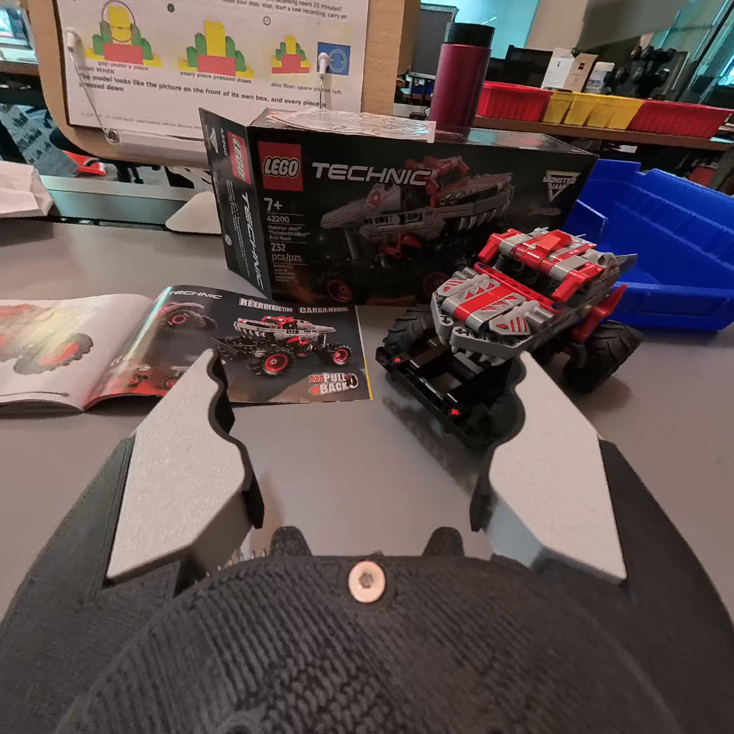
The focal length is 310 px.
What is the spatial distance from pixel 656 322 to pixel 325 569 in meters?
0.406

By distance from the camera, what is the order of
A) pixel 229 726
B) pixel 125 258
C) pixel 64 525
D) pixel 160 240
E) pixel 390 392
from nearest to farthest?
pixel 229 726, pixel 64 525, pixel 390 392, pixel 125 258, pixel 160 240

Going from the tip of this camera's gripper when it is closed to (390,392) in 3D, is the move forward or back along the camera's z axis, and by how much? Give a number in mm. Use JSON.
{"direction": "forward", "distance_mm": 83}

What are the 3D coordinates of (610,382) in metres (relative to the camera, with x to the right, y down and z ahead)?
(0.209, 0.013, 0.264)

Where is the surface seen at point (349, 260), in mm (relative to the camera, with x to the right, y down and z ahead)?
(-15, -96, 280)

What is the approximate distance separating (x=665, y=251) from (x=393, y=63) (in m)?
0.402

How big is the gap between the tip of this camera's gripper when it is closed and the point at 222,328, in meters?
0.159

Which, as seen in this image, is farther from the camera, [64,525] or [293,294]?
[293,294]

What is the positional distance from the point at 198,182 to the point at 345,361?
0.355 metres

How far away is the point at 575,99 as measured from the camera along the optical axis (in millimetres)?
1307

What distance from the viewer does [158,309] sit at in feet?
0.843

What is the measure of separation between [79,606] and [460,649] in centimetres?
6.0

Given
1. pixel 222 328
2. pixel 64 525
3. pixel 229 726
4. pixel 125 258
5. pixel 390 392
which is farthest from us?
pixel 125 258

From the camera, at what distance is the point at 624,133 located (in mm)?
1356

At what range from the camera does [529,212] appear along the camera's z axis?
26.1 centimetres

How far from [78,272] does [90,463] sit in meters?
0.247

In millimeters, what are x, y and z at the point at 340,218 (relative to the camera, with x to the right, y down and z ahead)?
(-22, -122, 253)

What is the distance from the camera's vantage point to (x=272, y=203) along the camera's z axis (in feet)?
0.796

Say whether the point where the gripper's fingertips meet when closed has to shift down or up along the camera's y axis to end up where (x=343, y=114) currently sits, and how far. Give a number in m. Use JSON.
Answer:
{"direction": "up", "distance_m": 0.211}

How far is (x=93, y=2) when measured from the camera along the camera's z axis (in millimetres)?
280

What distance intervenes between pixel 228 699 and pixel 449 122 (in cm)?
52.0

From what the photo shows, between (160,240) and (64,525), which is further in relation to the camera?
(160,240)

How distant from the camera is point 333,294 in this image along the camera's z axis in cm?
30.5

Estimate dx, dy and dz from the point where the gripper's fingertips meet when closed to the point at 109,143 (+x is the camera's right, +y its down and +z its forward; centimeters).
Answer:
(-25.9, -21.1, 15.8)

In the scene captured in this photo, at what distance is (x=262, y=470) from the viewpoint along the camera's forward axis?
184 millimetres

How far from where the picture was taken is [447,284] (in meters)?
0.167

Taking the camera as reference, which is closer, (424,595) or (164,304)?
(424,595)
